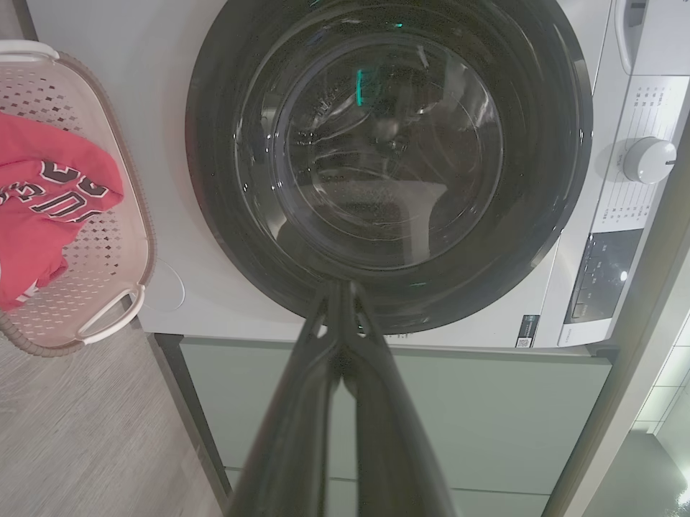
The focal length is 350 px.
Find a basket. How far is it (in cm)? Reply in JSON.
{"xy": [104, 251], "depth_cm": 50.0}
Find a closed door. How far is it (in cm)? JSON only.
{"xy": [388, 159], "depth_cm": 49.2}
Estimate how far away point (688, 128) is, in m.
0.457
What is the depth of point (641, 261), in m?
0.545
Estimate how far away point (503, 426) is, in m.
0.700
